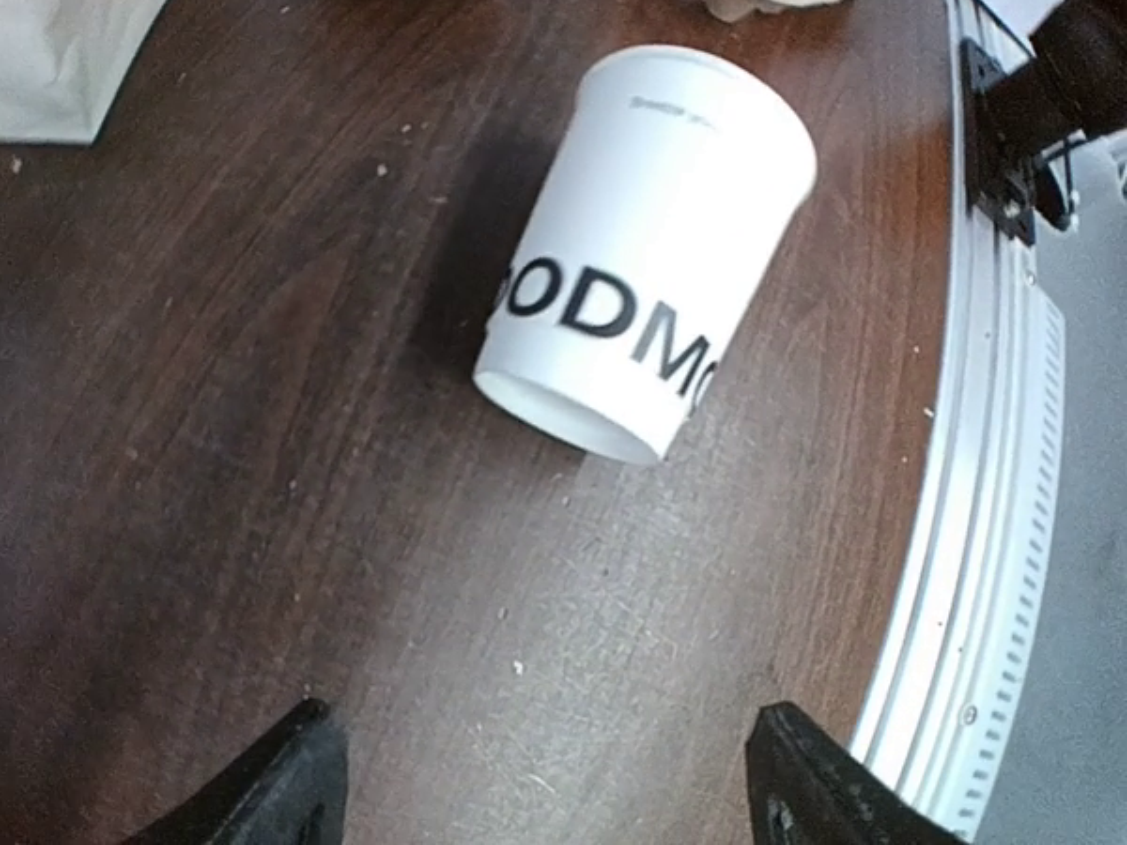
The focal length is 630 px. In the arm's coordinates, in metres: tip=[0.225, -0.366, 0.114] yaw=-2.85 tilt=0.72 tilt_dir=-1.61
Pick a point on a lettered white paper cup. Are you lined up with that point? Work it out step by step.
Lettered white paper cup: pixel (686, 164)
Going straight down, the gripper lands at: (458, 656)
Offset right in the image ≈ 0.044 m
Offset up in the image ≈ 0.134 m
Image right, in the arm's axes = (cos(yaw), sin(yaw)) = (cos(-2.85), sin(-2.85)) = (-0.958, -0.287)
Image up, in the arm's axes = (-sin(yaw), cos(yaw)) = (0.287, -0.958)
Move = offset right × image right + offset up × image up = 0.044 × (-0.958, -0.287) + 0.134 × (0.287, -0.958) = (-0.004, -0.141) m
New position = tip + move = (0.225, -0.366) + (-0.004, -0.141) = (0.221, -0.507) m
Distance to move = √((-0.004)² + (-0.141)²) = 0.141 m
Lined up (within 0.02 m)? 0.141 ≥ 0.02, so no
